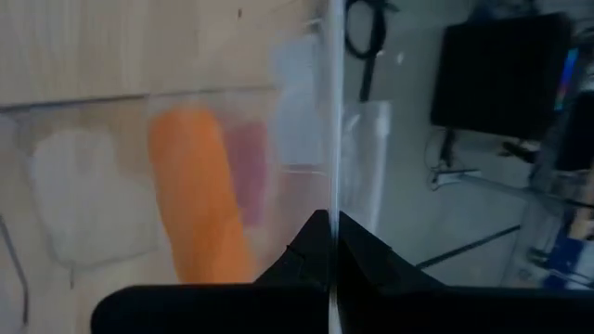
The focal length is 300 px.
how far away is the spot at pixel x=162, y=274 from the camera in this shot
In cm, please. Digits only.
30.5

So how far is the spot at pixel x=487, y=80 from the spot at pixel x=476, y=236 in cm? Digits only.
193.5

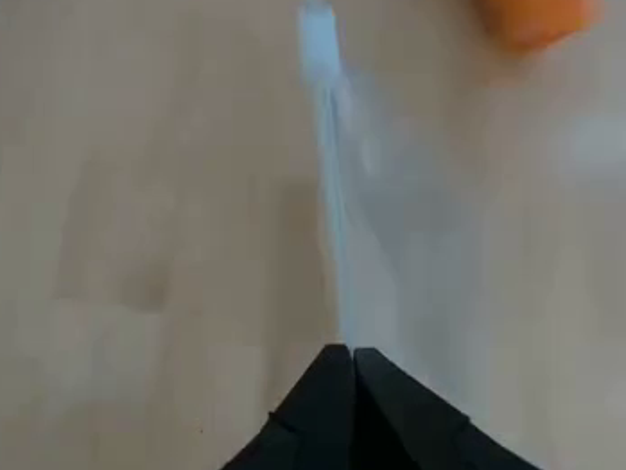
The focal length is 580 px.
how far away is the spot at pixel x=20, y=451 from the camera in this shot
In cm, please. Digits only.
19.6

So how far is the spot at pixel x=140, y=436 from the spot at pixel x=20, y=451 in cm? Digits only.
4.1

